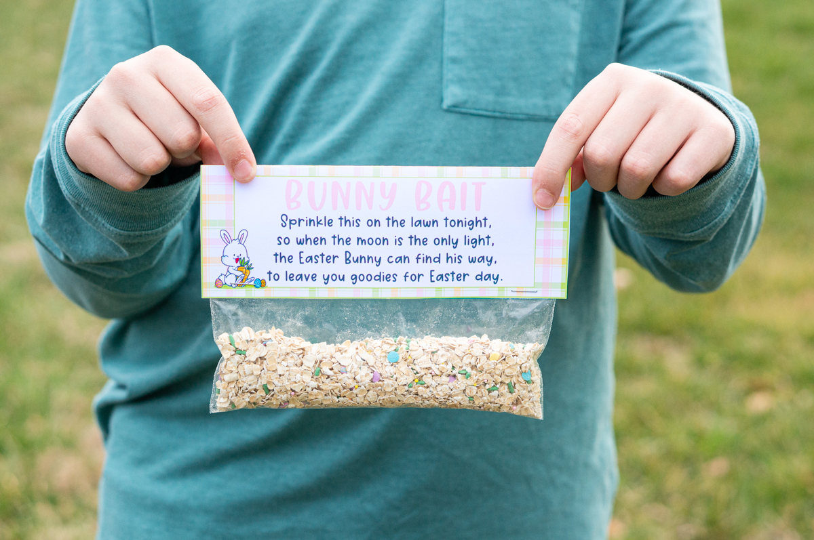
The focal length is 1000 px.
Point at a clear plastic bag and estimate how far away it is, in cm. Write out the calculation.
Location: (380, 352)
Edge pixels: (221, 352), (544, 347)
Apparent size = √((544 - 221)² + (352 - 347)²) = 323 px
Actual size ≈ 15.7 cm
Distance from the camera = focal length × actual size / apparent size = 1000 × 15.7 / 323 = 48.6 cm
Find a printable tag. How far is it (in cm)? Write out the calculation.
Location: (380, 234)
Edge pixels: (201, 230), (566, 236)
Apparent size = √((566 - 201)² + (236 - 230)²) = 365 px
Actual size ≈ 17.1 cm
Distance from the camera = focal length × actual size / apparent size = 1000 × 17.1 / 365 = 46.8 cm
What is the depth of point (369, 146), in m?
0.532
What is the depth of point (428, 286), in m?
0.477
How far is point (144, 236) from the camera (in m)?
0.482
